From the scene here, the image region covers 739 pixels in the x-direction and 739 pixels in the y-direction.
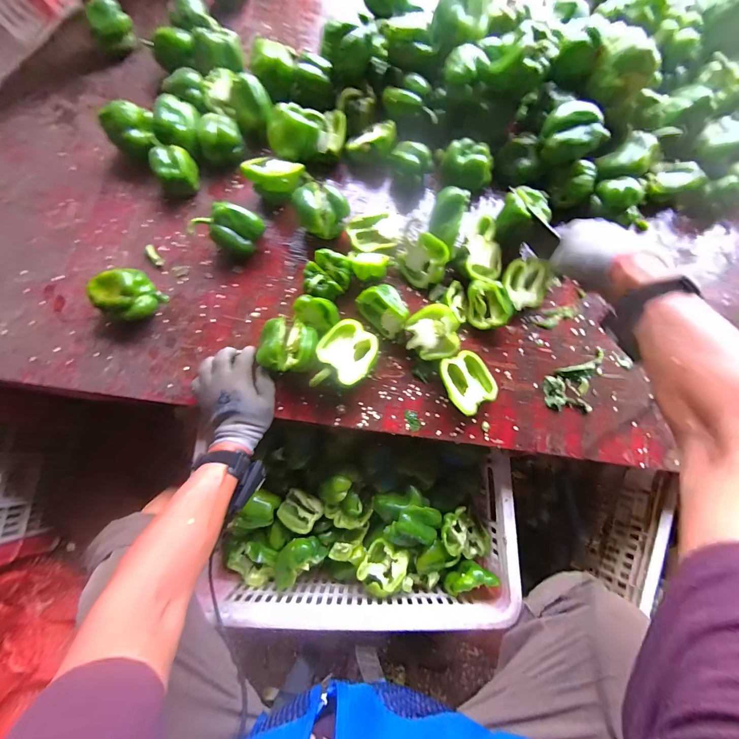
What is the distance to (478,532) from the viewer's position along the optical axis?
0.568 meters

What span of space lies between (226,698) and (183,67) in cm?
96.7

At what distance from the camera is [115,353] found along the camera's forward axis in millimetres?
506

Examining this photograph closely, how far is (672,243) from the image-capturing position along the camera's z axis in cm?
56.6

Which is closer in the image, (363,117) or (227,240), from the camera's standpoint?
(227,240)

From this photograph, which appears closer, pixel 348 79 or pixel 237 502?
pixel 237 502

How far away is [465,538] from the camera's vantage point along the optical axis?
55.2 centimetres

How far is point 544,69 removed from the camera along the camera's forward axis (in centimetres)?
49.0

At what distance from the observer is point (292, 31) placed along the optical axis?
66.9cm

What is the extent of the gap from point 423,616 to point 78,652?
42.7 centimetres

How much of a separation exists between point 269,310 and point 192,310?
0.412 feet

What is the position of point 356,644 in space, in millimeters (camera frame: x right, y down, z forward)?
(-19, 396, 461)

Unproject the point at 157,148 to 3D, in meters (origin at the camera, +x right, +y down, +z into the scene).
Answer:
(-0.362, -0.377, 0.546)

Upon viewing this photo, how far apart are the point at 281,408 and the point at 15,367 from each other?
1.406ft

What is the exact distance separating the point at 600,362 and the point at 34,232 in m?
1.068

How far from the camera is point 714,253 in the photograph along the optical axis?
55.5cm

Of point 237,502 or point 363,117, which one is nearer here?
point 237,502

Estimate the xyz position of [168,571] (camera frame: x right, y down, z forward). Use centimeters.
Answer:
(-18.8, 18.9, 29.9)

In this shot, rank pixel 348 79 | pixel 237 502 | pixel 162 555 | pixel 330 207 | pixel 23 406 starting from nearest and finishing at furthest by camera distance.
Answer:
1. pixel 162 555
2. pixel 237 502
3. pixel 330 207
4. pixel 348 79
5. pixel 23 406

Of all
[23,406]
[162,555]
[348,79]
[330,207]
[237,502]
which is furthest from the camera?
[23,406]

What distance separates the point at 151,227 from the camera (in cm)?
57.4

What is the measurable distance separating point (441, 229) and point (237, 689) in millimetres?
680

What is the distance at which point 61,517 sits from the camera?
2.414ft
